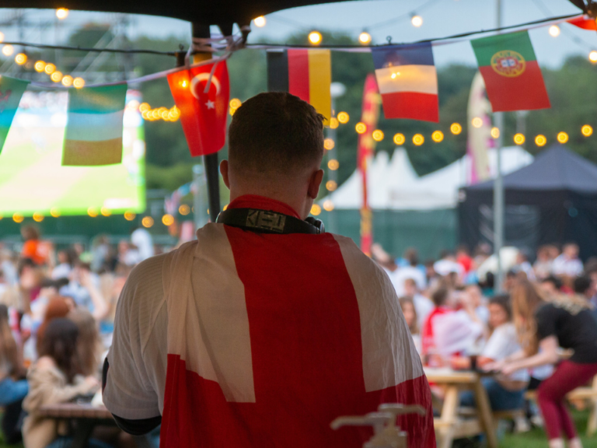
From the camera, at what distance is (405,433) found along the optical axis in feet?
4.11

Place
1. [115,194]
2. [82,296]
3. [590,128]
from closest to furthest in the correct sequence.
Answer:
[590,128] → [82,296] → [115,194]

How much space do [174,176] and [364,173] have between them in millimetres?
27340

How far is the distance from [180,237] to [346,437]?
1482 cm

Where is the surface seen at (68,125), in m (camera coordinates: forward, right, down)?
(3.04, -1.02, -0.44)

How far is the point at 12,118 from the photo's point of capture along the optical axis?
118 inches

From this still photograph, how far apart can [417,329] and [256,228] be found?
576 centimetres

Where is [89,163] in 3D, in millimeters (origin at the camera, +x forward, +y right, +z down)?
(3047, -931, -269)

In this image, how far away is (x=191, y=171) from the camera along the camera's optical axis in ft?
121

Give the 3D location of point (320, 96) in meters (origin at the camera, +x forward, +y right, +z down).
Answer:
(3.08, 0.10, -0.56)

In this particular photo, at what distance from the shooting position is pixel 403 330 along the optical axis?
1.46 metres

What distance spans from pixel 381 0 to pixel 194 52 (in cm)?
81

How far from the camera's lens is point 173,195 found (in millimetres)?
16804

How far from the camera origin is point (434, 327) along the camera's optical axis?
608 cm

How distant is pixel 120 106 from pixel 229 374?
80.9 inches

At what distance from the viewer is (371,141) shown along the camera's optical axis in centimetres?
1190

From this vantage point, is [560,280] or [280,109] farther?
[560,280]

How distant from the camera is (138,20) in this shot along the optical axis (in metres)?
15.6

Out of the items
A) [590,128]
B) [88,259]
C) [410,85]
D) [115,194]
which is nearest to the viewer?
[410,85]

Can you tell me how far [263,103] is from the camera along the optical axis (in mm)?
1446

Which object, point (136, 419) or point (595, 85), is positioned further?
point (595, 85)

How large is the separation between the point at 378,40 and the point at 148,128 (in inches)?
1519

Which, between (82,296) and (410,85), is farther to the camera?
(82,296)
